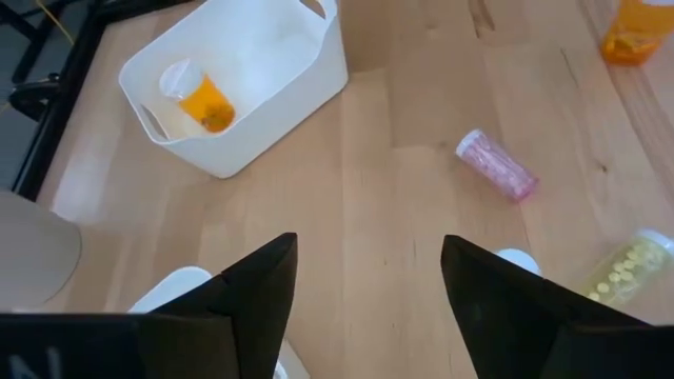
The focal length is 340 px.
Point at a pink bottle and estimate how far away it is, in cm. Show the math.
Position in the image: (480, 152)
Edges: (463, 138), (529, 193)
Apparent size = √((529 - 463)² + (193 - 138)²) = 86 px
Actual size ≈ 6.5 cm
Depth = focal length · actual size / apparent size = 340 · 6.5 / 86 = 25.7 cm
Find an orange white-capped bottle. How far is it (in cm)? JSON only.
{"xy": [642, 26], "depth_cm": 25.6}
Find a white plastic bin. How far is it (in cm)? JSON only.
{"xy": [265, 46], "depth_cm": 41.0}
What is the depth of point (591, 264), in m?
0.23
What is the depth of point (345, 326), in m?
0.26
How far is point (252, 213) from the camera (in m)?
0.32
